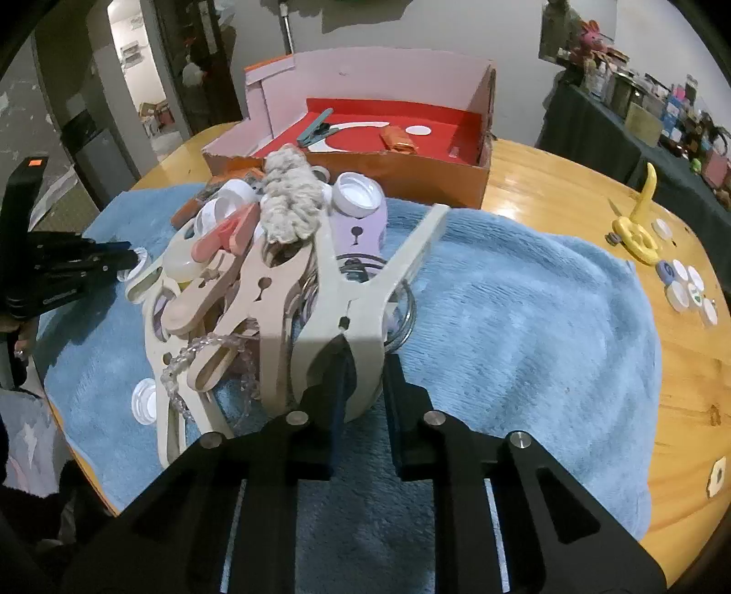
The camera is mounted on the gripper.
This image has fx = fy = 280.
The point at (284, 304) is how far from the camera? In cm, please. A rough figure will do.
13 cm.
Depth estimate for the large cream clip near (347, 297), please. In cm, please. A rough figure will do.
13 cm.
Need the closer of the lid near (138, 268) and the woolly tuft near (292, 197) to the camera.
The woolly tuft.
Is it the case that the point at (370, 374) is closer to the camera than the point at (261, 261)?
Yes.
